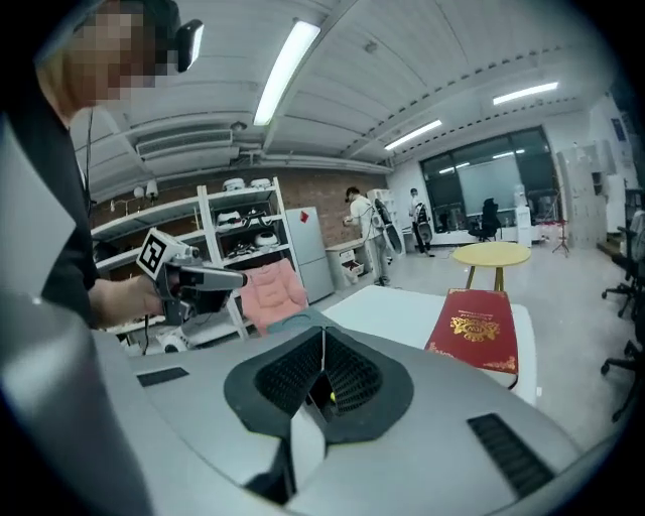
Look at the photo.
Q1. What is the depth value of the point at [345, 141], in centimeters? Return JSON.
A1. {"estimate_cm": 290.1}

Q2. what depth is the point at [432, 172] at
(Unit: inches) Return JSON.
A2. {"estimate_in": 140.4}

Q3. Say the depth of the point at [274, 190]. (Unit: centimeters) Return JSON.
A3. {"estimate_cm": 206.5}

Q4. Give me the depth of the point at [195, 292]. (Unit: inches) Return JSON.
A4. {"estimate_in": 8.9}

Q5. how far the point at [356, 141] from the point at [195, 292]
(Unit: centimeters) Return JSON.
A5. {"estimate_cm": 386.5}

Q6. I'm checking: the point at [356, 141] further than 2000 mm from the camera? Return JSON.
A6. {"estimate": true}

